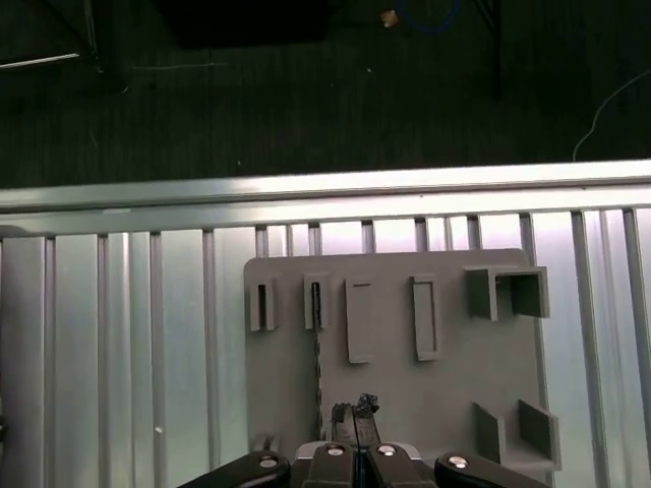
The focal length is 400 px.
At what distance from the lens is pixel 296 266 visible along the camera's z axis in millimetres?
291

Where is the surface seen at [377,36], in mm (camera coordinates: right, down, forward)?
(157, -624, 1170)

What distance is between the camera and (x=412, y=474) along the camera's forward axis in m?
0.100

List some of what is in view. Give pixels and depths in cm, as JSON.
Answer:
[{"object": "memory stick", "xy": [316, 366], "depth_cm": 27.1}, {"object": "gray holder", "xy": [448, 386], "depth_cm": 28.5}]

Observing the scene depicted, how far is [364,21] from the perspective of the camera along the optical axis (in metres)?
1.173

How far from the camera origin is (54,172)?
1140 millimetres

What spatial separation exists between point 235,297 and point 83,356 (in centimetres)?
11.9

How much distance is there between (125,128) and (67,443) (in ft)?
3.459

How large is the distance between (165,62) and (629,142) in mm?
1365

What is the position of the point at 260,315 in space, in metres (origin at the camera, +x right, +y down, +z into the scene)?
(-0.043, 0.045, 0.272)

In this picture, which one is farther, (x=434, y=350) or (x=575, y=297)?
(x=575, y=297)

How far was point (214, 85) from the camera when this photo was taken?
45.23 inches

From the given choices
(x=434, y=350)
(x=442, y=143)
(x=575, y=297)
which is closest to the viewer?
(x=434, y=350)

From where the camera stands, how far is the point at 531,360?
0.942ft

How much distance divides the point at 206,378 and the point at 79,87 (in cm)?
119.9

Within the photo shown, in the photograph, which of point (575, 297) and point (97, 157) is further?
point (97, 157)

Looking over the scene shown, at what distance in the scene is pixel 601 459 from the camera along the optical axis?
290mm

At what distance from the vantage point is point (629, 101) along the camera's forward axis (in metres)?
1.168
